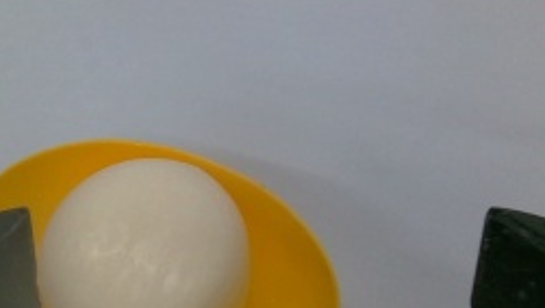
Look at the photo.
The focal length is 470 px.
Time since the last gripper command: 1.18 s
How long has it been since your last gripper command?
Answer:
It has been 1.18 s since my last gripper command.
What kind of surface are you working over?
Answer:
A plain, pale surface
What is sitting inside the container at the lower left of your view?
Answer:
A white, egg-like object
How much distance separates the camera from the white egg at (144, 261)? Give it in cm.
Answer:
Approximately 13.3 cm.
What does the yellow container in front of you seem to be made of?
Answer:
Smooth plastic
